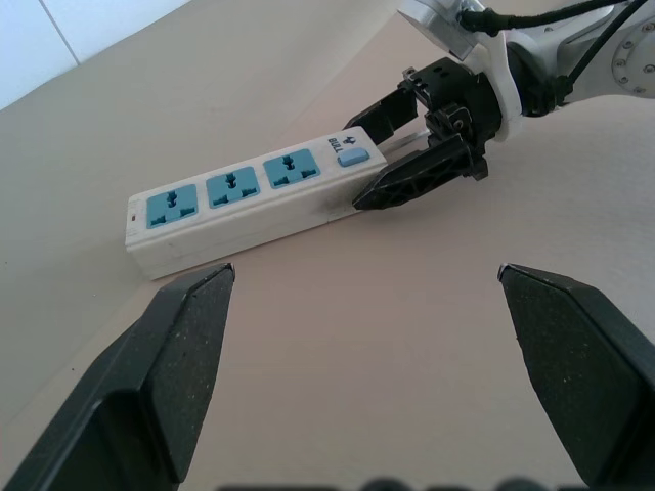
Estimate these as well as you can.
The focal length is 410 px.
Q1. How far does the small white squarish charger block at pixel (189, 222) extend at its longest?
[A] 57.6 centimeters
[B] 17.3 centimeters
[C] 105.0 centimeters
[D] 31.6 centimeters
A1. [B] 17.3 centimeters

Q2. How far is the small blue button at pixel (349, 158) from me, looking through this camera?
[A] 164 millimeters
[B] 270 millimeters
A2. [B] 270 millimeters

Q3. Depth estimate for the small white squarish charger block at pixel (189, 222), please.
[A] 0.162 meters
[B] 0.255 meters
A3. [B] 0.255 meters

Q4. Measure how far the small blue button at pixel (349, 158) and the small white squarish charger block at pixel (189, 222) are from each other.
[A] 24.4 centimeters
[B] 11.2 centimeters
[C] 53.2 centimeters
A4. [B] 11.2 centimeters

